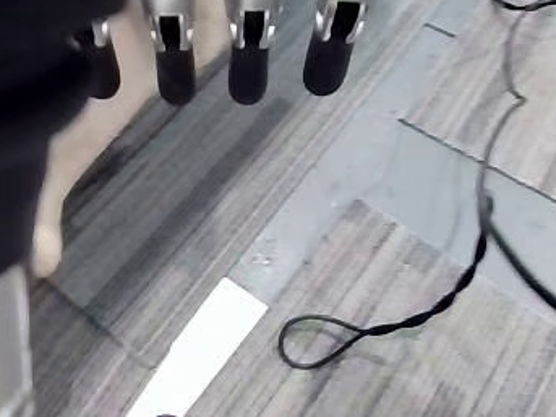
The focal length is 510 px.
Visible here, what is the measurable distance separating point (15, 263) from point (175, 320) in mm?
537

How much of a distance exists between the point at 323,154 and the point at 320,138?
2.6cm

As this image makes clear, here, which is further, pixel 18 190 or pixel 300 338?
pixel 300 338

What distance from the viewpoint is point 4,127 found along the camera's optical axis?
5.8 centimetres

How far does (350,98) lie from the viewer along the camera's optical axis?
73.6cm

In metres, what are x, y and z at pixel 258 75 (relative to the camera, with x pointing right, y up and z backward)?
(-0.007, 0.049, -0.187)

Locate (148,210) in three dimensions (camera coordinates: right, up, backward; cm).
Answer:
(-16.9, -0.2, -65.0)

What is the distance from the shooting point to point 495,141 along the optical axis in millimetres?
705

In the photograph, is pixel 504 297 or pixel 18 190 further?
pixel 504 297

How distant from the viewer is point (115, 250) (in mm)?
622

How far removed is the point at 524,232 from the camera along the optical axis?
0.65 metres

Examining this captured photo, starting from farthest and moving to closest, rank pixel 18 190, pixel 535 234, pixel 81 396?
pixel 535 234
pixel 81 396
pixel 18 190

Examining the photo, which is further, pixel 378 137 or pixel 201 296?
pixel 378 137

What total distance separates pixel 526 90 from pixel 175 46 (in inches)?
27.40

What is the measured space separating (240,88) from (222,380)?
1.436 ft

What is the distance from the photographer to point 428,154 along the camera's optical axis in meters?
0.69

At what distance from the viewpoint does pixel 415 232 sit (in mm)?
643

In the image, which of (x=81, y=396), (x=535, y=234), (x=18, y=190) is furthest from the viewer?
(x=535, y=234)

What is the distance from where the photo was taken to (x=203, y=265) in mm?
618

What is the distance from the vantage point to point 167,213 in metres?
0.65

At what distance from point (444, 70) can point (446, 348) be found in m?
0.40

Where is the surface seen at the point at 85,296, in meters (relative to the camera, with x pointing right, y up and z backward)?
(-0.232, -0.105, -0.595)

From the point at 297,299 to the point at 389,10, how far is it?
0.49 meters
